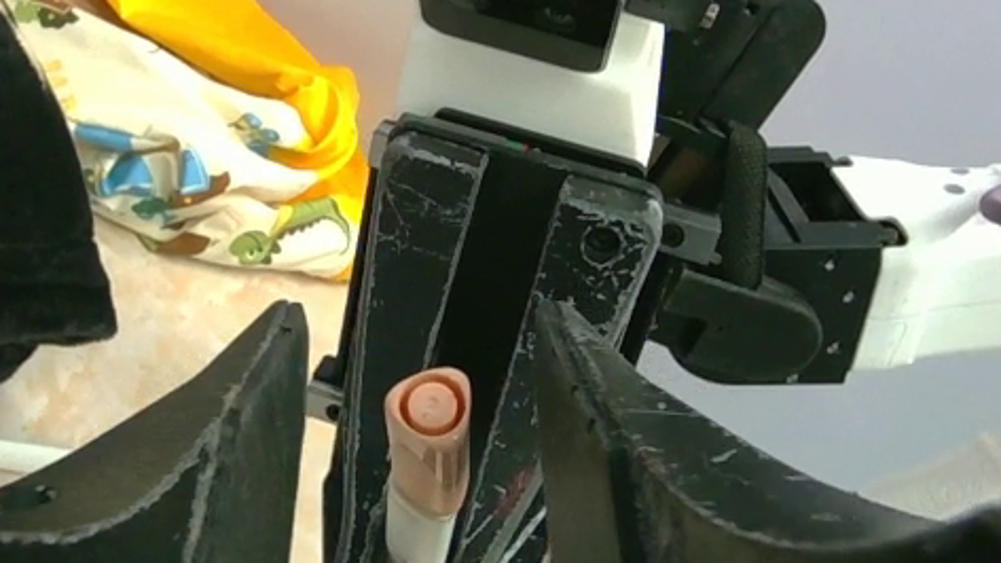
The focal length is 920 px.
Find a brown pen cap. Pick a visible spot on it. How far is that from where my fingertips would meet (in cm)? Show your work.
Where the fingertips would meet: pixel (419, 327), depth ≈ 14.9 cm
Brown pen cap: pixel (432, 396), depth ≈ 13.1 cm
Forward = object depth − fingertip depth = 13.1 − 14.9 = -1.8 cm
Right of the fingertips ≈ 0.2 cm
Down from the fingertips ≈ 0.8 cm
Straight-line distance = √(forward² + right² + down²) = √((-1.8)² + 0.2² + 0.8²) = 2.0 cm
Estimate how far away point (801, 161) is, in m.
0.32
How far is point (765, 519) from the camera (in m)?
0.06
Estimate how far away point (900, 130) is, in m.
0.62
